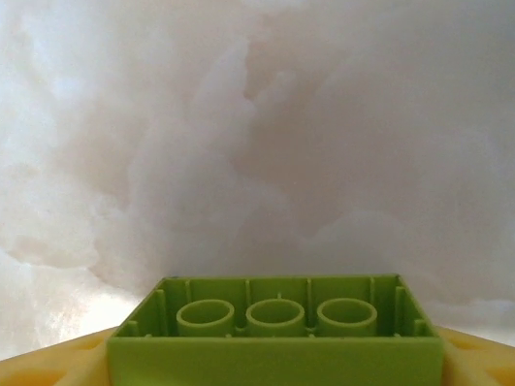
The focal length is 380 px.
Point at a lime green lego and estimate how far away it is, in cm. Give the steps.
Pixel: (292, 351)
Opposite edges: (108, 351), (442, 351)
Size in the image = 442 - 108 = 334 px
True size ≈ 6.4 cm
Distance = focal length × true size / size in the image = 380 × 6.4 / 334 = 7.3 cm
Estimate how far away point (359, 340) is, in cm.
7.0
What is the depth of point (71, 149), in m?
0.099
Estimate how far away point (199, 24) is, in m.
0.091
